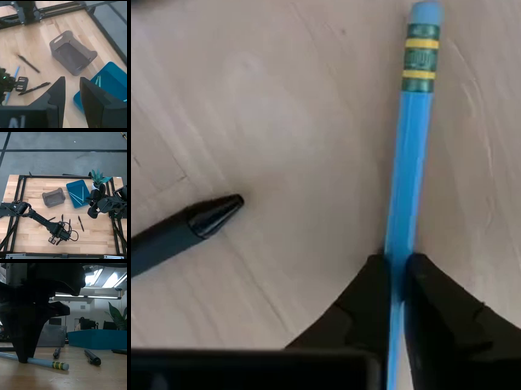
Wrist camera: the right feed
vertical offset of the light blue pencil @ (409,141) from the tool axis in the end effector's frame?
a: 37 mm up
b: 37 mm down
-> a: 37 mm up
